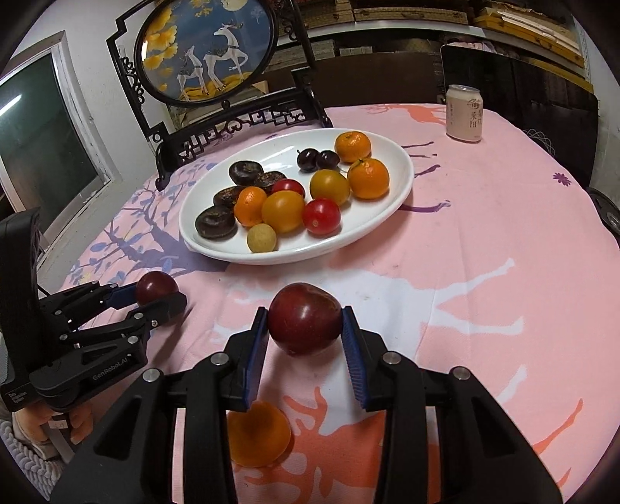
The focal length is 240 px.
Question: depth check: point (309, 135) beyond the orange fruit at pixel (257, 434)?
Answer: yes

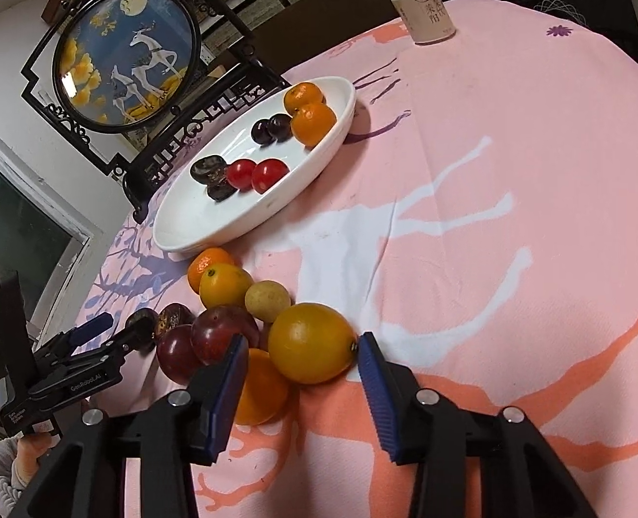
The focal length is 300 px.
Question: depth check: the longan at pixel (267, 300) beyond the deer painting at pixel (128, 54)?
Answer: no

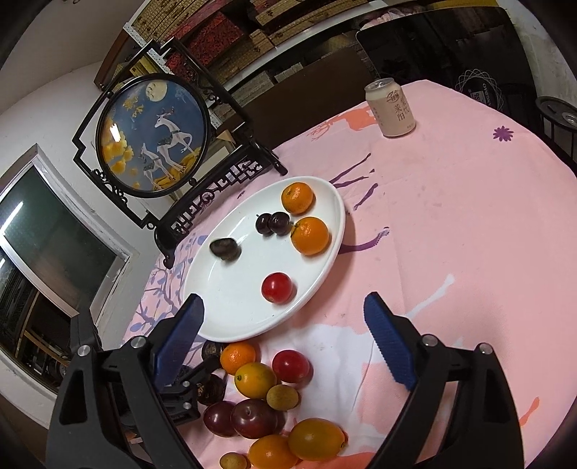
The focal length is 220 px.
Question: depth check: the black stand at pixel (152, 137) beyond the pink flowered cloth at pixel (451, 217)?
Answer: yes

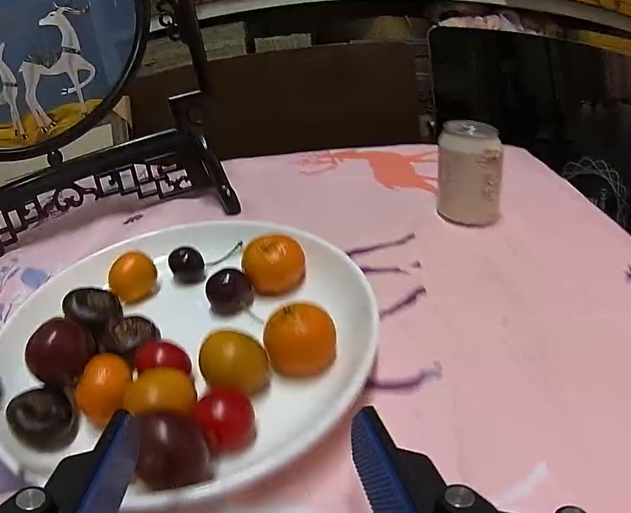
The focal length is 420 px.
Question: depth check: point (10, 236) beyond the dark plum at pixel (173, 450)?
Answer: yes

